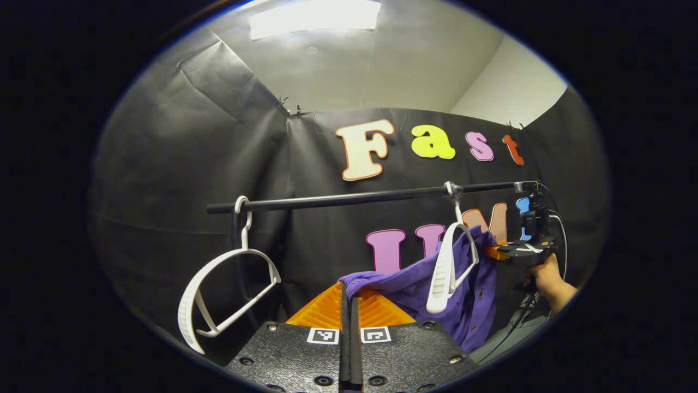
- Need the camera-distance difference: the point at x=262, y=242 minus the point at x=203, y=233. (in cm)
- 18.7 centimetres.
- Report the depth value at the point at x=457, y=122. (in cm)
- 77.5 centimetres.
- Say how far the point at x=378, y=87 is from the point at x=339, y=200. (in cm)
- 192.7 centimetres.
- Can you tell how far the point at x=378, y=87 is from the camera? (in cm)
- 152.4 centimetres.
